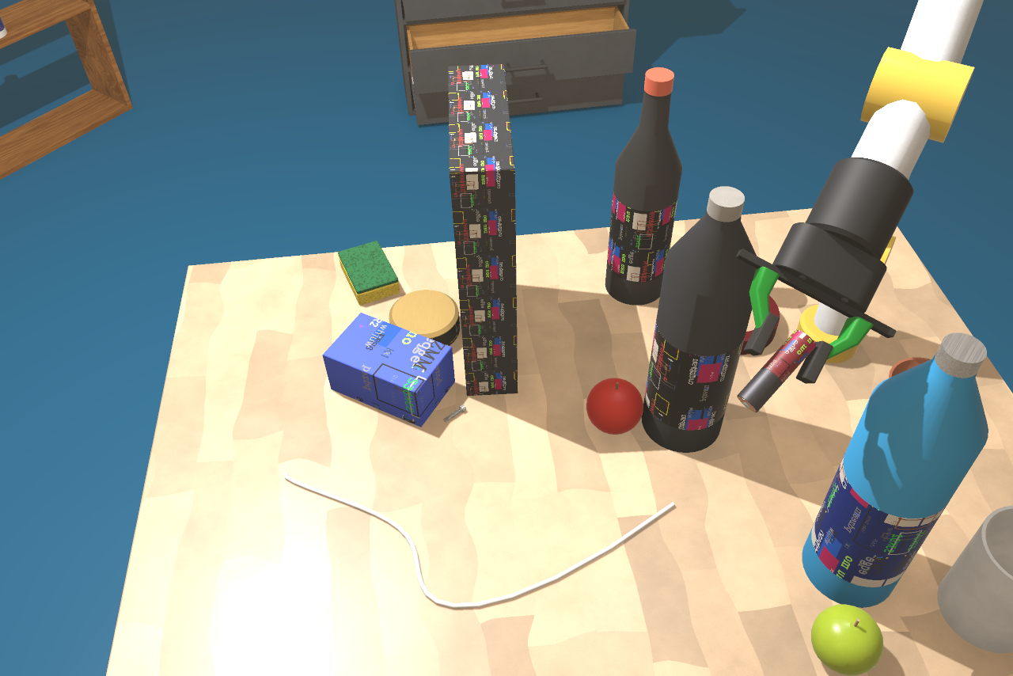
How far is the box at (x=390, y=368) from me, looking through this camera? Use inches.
37.5 inches

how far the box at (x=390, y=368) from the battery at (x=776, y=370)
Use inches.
18.3 inches

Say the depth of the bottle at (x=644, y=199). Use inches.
38.7 inches

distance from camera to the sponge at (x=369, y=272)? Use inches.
43.9 inches

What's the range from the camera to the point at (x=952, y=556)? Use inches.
33.4 inches

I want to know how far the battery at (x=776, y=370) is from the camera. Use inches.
24.2 inches

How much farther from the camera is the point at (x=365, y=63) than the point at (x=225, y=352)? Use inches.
66.9 inches

